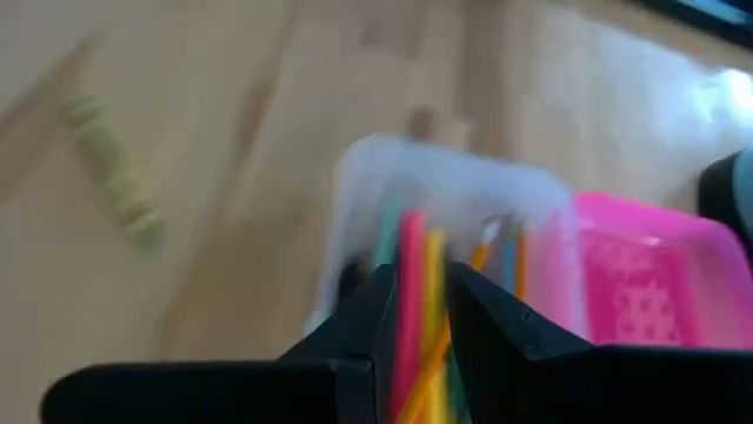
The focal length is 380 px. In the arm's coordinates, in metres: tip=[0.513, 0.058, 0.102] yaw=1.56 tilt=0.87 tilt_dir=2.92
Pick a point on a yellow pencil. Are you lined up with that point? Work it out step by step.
Yellow pencil: at (434, 277)
Where the gripper would land if it went straight down: (359, 336)
Offset right in the picture ≈ 0.038 m
Offset up in the picture ≈ 0.030 m
Picture right, in the arm's axes = (cos(yaw), sin(yaw)) = (cos(1.56), sin(1.56)) = (0.011, 1.000)
Picture up, in the arm's axes = (-sin(yaw), cos(yaw)) = (-1.000, 0.011)
Move = offset right · picture right + offset up · picture up = 0.038 · (0.011, 1.000) + 0.030 · (-1.000, 0.011) = (-0.030, 0.038) m
Goal = tip + move = (0.513, 0.058) + (-0.030, 0.038) = (0.483, 0.096) m
Distance to move = √((-0.030)² + 0.038²) = 0.048 m
Lined up (within 0.02 m)? 0.048 ≥ 0.02, so no
